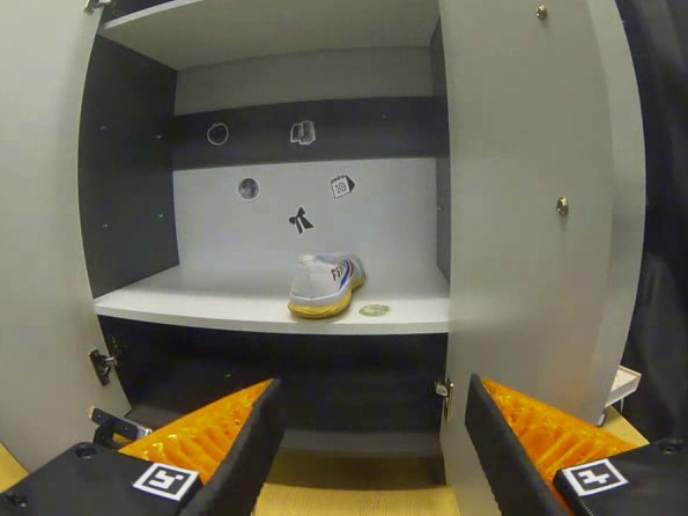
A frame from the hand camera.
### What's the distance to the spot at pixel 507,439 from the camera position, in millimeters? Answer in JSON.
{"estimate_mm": 94}

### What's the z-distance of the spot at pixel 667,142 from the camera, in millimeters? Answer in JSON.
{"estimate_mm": 585}

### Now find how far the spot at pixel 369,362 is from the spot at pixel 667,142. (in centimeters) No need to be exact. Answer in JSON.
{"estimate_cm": 89}

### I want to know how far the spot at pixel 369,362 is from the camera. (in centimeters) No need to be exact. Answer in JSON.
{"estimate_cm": 64}

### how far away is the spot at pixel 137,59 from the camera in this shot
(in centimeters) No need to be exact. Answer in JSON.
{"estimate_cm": 45}

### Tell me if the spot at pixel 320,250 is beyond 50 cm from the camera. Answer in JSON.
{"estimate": true}

